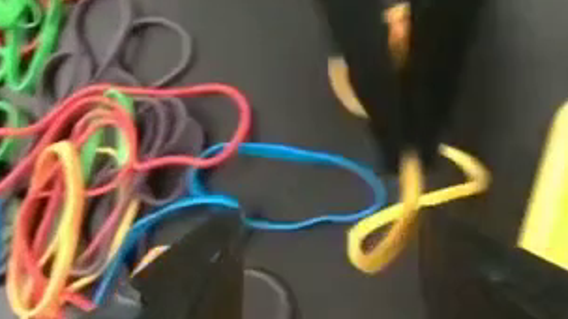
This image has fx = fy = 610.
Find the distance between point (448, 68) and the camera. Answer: Approximately 10.1 cm.
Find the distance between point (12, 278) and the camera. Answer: Approximately 25.6 cm.
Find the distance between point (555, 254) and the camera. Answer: Approximately 20.0 cm.
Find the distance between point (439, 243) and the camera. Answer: Approximately 9.4 cm.
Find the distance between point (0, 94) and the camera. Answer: Approximately 28.7 cm.
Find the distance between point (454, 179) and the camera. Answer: Approximately 21.7 cm.
